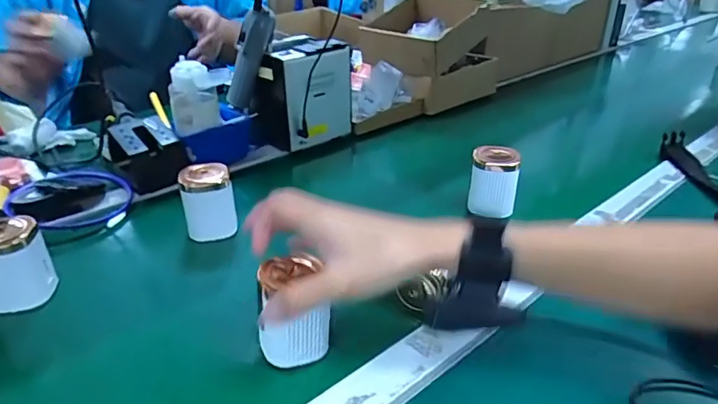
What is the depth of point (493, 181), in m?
0.567
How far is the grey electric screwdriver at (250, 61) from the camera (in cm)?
69.5
